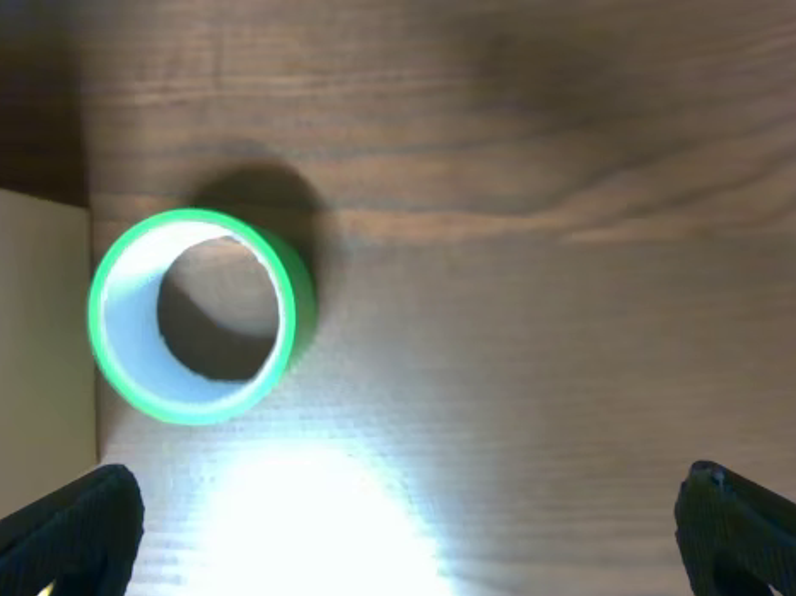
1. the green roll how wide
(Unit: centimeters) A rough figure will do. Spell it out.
nine centimetres
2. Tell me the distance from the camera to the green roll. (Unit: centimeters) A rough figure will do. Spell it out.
twenty-five centimetres
